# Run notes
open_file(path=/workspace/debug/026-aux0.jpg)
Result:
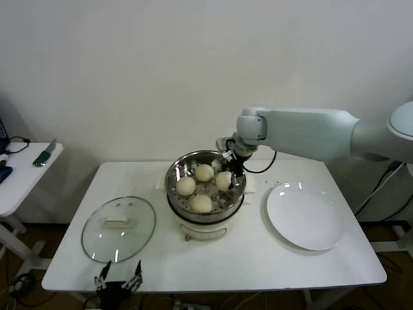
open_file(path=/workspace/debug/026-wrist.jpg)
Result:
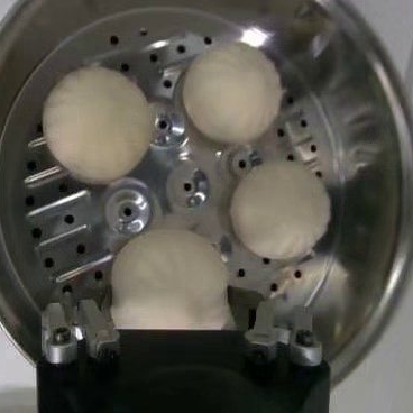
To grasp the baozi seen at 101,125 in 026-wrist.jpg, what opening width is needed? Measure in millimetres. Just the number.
73
